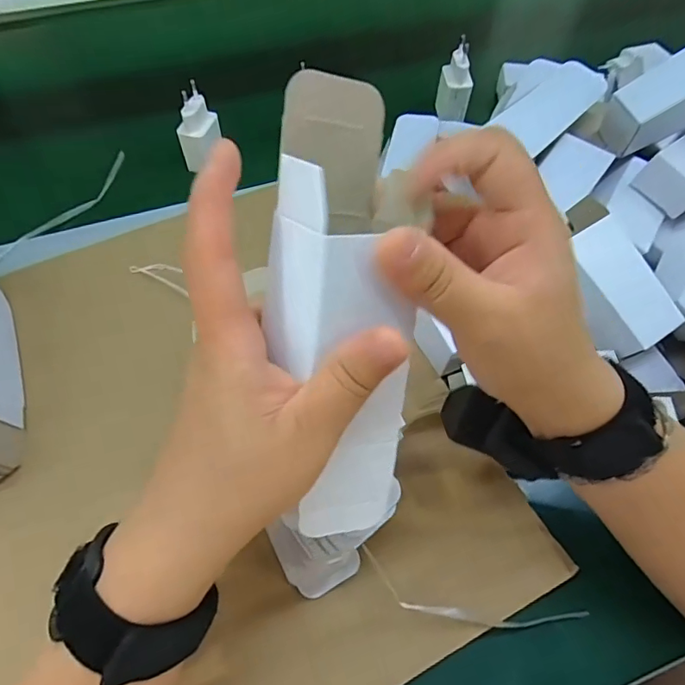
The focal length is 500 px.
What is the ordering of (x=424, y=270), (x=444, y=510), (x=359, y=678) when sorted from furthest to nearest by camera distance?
(x=444, y=510) → (x=359, y=678) → (x=424, y=270)

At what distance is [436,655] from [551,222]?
245 mm

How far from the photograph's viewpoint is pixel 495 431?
259 mm

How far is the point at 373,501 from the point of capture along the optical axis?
0.741 feet

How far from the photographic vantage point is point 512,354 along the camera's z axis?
0.591 ft

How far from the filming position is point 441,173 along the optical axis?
175 millimetres

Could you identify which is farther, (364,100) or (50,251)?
(50,251)

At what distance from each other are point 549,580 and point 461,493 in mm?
68

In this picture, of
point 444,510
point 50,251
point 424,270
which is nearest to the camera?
point 424,270

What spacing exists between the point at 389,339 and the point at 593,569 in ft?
0.739

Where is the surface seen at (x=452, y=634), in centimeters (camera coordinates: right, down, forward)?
(6.3, 16.7, 28.8)

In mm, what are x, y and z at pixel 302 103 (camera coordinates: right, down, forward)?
(-14, -82, 172)

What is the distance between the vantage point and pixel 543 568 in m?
0.301

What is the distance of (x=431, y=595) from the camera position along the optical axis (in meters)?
0.301

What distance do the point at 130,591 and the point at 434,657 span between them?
0.624 feet

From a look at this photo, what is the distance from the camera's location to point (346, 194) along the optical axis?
18.9cm

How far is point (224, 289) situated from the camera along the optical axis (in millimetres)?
168

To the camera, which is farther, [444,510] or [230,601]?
[444,510]

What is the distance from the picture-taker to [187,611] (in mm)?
184

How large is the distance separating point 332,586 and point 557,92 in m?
0.417

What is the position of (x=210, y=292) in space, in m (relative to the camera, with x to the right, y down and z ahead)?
(-0.044, -0.016, 0.166)

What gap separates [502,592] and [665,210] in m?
0.299

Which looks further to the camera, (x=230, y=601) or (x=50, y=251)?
(x=50, y=251)
